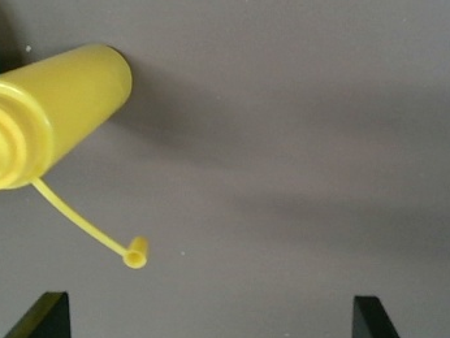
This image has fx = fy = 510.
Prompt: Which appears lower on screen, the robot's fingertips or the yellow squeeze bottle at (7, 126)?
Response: The robot's fingertips are lower in the photo.

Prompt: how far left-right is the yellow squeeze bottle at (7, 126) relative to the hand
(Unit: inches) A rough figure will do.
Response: 3 in to the left, more or less.

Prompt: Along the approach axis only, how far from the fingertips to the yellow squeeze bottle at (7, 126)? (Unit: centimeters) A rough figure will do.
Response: 4 cm or so.

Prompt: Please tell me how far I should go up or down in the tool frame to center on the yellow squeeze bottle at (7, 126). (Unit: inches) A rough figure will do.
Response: It's 2 in up in the gripper's frame.

